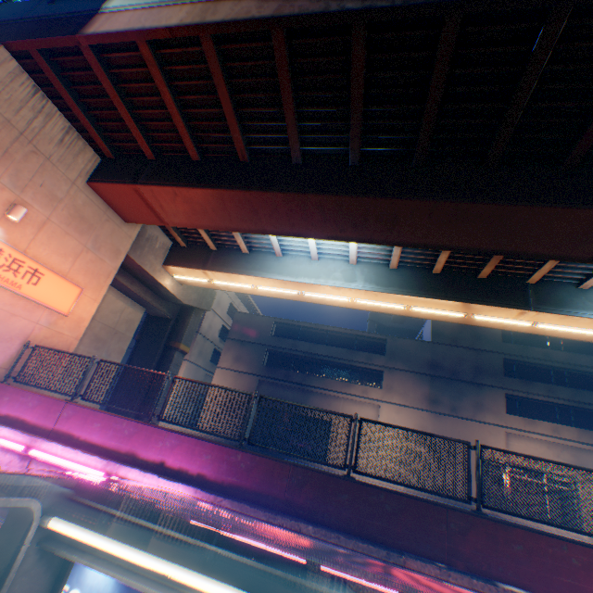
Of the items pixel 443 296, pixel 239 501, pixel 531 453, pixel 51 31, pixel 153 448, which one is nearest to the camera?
pixel 239 501

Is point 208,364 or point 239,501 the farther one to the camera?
point 208,364

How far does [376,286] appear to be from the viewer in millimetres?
12852

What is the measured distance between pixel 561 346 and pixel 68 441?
33.6 metres

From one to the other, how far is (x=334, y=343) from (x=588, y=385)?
21.1 meters

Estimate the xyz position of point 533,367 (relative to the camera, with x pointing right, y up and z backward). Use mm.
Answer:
(20435, -6119, -25594)

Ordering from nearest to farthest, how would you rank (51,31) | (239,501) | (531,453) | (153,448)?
(239,501) → (153,448) → (51,31) → (531,453)

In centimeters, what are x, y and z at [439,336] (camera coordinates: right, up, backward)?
(1313, -370, -2720)

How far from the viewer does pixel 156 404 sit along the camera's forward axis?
7648 mm

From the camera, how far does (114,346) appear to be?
637 inches

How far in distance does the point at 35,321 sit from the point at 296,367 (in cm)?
2223

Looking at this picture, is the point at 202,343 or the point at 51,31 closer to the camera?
the point at 51,31

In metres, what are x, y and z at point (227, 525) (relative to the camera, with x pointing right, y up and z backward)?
(-1.18, -3.93, -5.08)

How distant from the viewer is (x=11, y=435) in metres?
7.25

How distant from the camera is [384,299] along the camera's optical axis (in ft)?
43.5

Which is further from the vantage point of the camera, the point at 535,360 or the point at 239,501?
the point at 535,360

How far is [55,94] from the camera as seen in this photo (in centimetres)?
951

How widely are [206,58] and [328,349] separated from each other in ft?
79.2

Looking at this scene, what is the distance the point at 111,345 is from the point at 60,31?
518 inches

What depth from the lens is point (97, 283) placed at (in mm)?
11352

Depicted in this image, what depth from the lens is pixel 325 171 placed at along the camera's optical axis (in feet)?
28.9

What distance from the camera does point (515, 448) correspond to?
2284 centimetres

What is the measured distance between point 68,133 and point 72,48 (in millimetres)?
2452
